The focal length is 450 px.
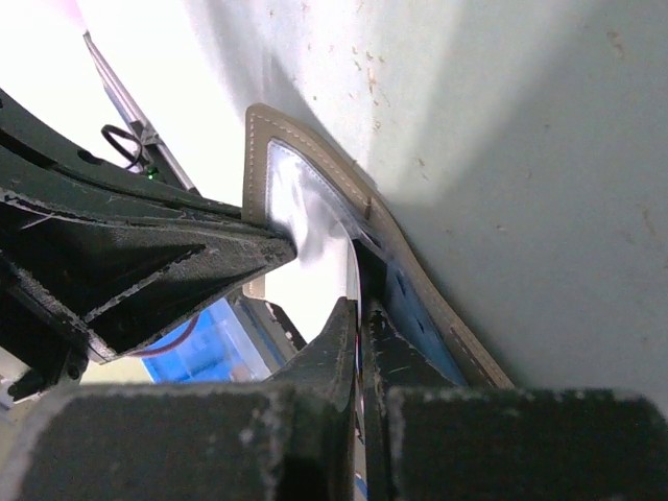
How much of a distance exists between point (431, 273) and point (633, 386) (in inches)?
2.14

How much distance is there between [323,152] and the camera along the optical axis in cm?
14.0

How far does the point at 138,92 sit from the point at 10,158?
0.302 m

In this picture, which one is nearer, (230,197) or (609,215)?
(609,215)

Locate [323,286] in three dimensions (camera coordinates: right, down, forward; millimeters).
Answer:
(-4, 14, 181)

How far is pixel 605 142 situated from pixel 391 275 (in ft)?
0.249

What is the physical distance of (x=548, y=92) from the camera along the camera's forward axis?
2.72 inches

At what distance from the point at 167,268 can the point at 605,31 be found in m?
0.155

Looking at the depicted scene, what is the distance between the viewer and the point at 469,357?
0.113 metres

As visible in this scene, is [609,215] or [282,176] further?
[282,176]

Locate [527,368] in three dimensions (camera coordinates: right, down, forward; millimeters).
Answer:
(45, 28, 102)

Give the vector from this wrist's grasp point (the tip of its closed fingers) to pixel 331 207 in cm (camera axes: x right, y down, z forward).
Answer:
(-0.9, -3.2, 0.2)

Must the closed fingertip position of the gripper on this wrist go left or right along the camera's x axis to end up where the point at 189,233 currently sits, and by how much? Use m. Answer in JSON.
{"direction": "left", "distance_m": 0.061}

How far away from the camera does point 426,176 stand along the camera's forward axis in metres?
0.105

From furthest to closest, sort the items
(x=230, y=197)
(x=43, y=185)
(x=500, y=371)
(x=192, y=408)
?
(x=230, y=197)
(x=43, y=185)
(x=500, y=371)
(x=192, y=408)

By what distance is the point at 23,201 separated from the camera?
0.456 ft

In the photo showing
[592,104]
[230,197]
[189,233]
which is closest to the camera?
[592,104]

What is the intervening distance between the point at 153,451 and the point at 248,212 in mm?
152

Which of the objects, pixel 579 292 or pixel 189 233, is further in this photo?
pixel 189 233

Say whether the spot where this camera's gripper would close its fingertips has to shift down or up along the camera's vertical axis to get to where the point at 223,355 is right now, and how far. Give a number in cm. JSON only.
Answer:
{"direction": "down", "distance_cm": 14.0}

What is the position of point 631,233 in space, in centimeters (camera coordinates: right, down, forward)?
(4.6, -0.3, 6.6)

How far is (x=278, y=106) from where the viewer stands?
0.531 ft

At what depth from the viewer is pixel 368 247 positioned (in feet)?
0.453

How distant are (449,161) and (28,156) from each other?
140 millimetres

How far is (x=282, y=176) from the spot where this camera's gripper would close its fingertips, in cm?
5.7

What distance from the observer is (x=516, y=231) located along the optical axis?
0.087m

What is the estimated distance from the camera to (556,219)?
0.255 feet
